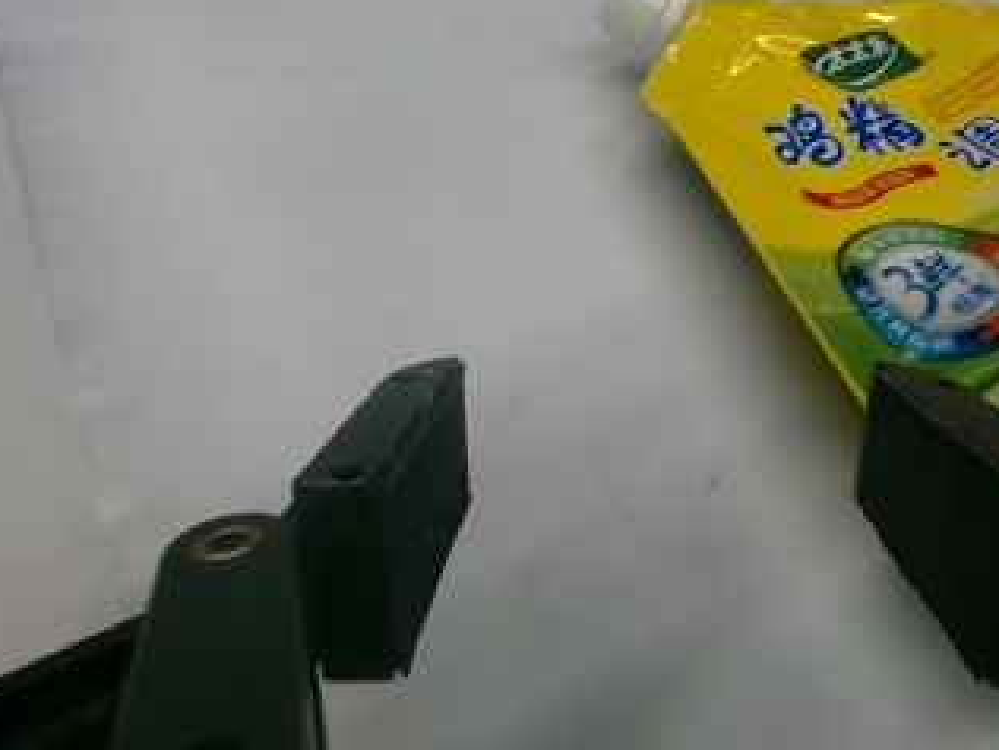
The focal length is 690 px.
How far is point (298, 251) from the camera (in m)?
0.15
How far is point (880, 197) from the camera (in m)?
0.16
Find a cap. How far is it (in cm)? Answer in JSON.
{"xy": [637, 26], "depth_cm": 18.6}
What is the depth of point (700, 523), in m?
0.13
